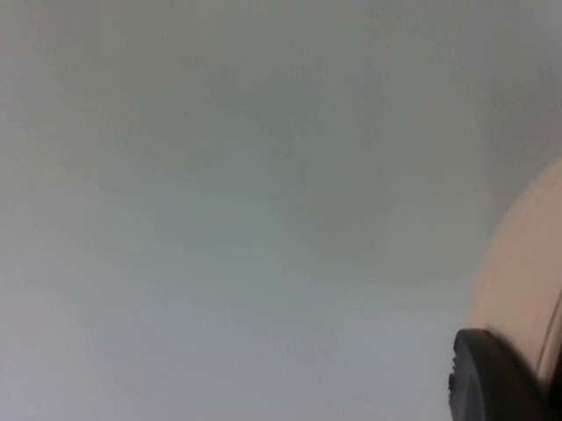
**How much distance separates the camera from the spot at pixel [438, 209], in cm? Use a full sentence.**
The spot at pixel [438, 209] has a depth from the camera of 24.1 centimeters.

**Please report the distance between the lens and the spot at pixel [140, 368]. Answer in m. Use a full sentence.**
The spot at pixel [140, 368] sits 0.240 meters from the camera.

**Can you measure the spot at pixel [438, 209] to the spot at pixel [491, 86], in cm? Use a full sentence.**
The real-world distance between the spot at pixel [438, 209] and the spot at pixel [491, 86] is approximately 5.7 centimeters.

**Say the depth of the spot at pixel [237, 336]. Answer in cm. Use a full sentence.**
From the viewpoint of this photo, the spot at pixel [237, 336] is 24.2 centimeters away.

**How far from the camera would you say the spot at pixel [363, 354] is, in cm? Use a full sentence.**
The spot at pixel [363, 354] has a depth from the camera of 24.9 centimeters.

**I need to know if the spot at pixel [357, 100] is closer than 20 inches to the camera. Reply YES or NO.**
YES

